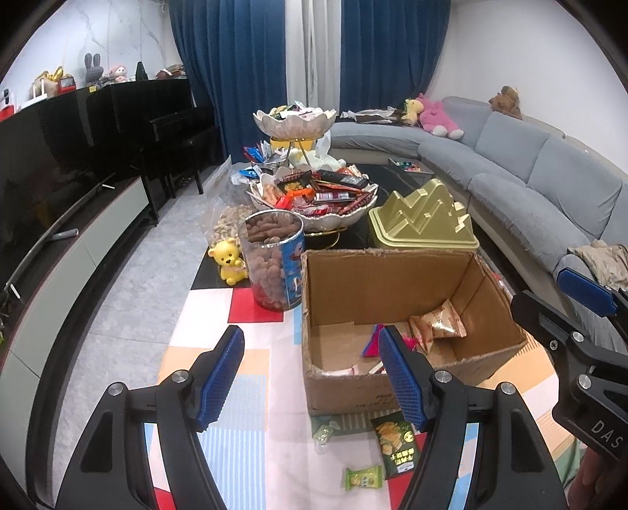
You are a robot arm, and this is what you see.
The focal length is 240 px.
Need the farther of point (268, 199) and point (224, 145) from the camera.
Point (224, 145), I'd say.
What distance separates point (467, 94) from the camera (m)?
Maybe 1.70m.
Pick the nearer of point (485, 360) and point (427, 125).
Should be point (485, 360).
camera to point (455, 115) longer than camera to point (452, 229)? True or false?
true
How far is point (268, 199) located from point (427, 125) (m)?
Around 2.16m, point to point.
